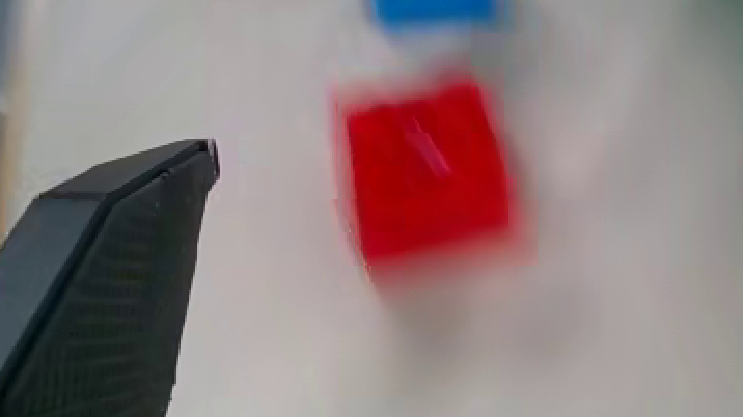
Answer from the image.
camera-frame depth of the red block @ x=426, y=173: 15.7 centimetres
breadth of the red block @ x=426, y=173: 3.0 centimetres
